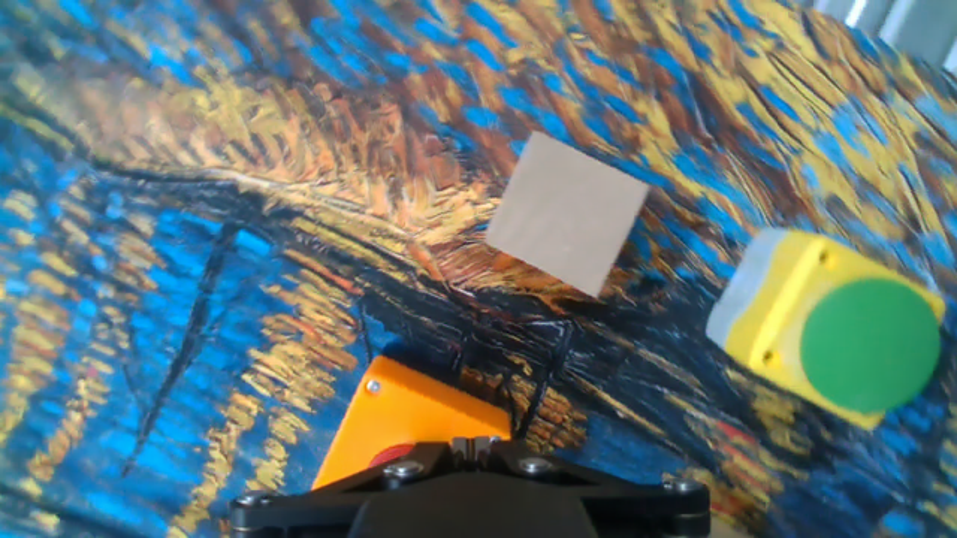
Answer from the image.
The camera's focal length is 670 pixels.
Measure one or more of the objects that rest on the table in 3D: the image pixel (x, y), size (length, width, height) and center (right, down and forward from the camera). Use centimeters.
1. yellow box with green button: [818, 319]; [7.2, 6.9, 8.4]; [16.6, 2.5, 33.3] cm

